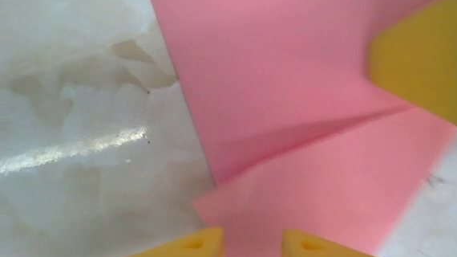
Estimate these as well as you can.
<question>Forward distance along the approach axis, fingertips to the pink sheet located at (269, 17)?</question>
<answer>6.4 cm.</answer>
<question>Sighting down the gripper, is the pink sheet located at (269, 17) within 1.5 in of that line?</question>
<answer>Nope.</answer>
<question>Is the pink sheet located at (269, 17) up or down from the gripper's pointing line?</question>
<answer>Up.</answer>
